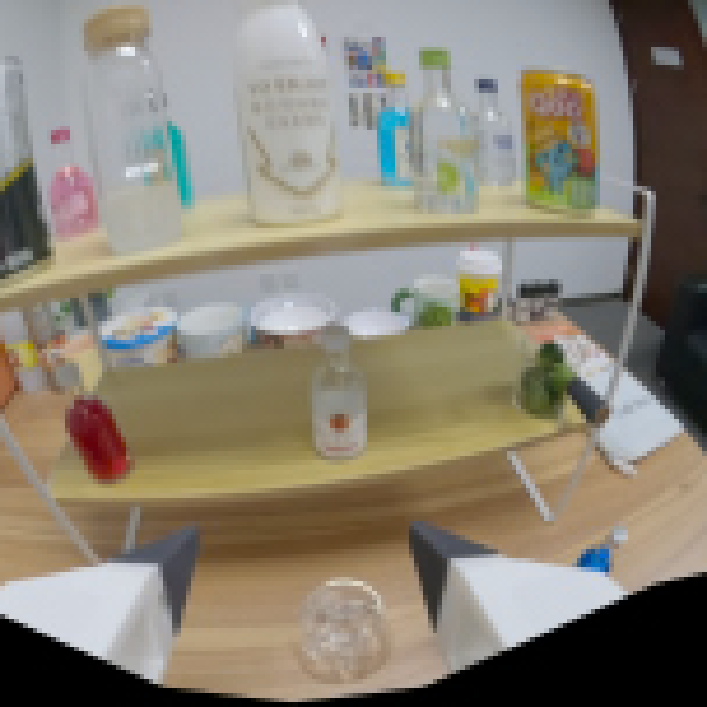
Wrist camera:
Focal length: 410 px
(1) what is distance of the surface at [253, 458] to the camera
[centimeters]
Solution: Roughly 29.5 centimeters from the viewpoint.
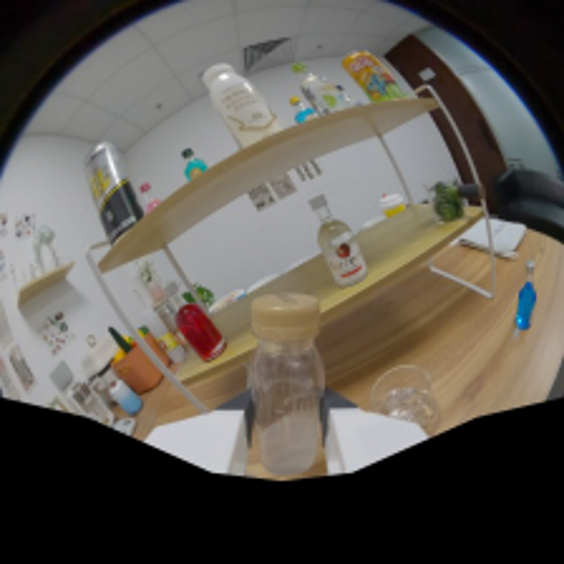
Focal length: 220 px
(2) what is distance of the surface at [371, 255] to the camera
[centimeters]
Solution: Roughly 27.0 centimeters from the viewpoint.
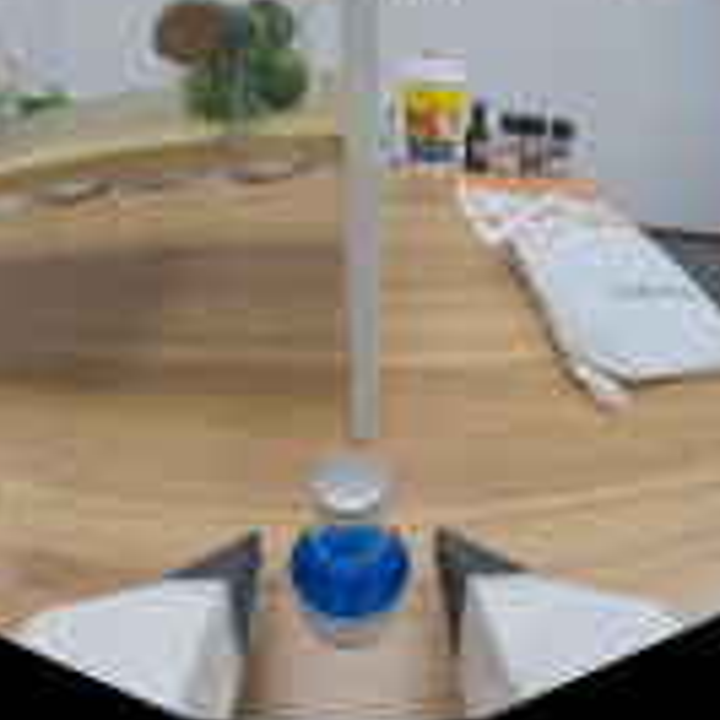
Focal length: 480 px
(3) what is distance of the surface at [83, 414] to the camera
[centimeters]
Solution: Roughly 25.7 centimeters from the viewpoint.
